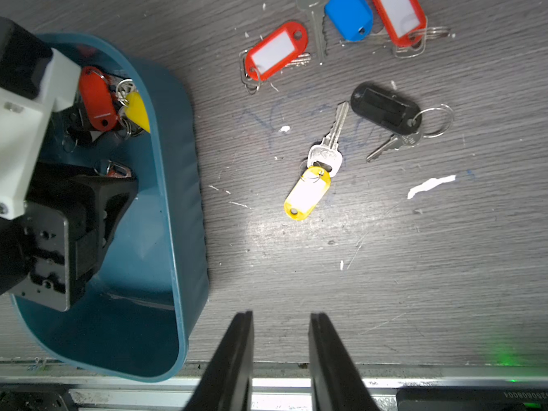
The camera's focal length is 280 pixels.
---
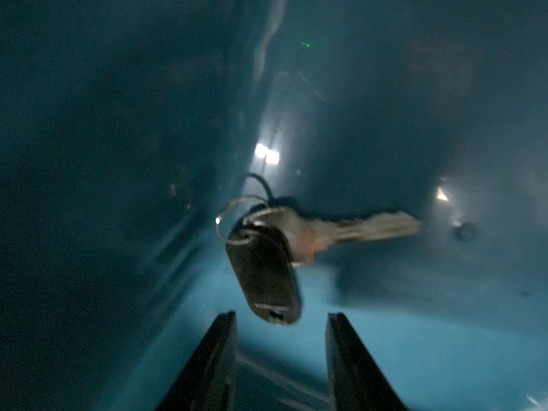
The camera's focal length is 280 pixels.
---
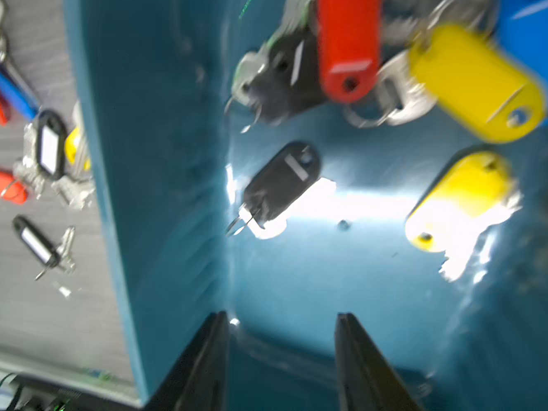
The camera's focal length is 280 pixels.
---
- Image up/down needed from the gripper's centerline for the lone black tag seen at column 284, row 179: up
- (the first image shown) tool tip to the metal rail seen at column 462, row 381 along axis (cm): 7.1
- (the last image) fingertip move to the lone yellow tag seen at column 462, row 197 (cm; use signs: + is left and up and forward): -7.3, 2.4, 3.9
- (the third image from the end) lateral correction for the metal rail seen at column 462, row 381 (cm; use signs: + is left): -14.4
